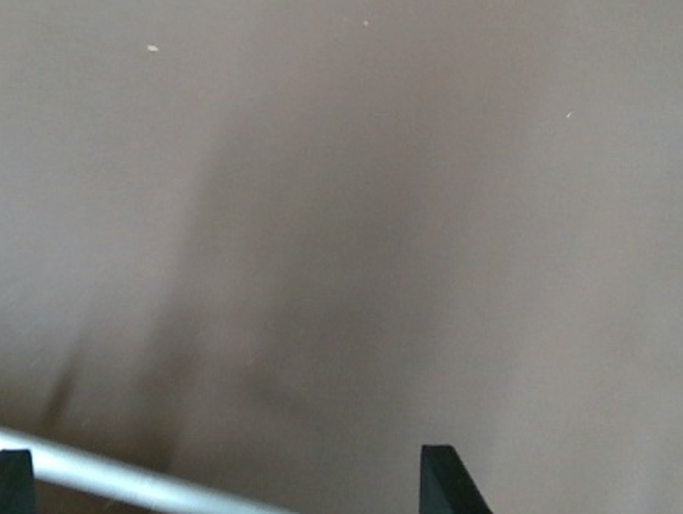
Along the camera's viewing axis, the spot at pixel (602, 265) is 51.4 centimetres out.
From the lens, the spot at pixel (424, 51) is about 46.7 centimetres away.
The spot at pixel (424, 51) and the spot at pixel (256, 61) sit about 12.3 centimetres from each other.
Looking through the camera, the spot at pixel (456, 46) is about 47.6 centimetres away.
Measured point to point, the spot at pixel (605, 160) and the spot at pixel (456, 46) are 14.6 centimetres apart.
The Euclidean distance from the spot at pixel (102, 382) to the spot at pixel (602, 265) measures 36.7 centimetres.
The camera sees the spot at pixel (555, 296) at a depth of 49.9 centimetres.
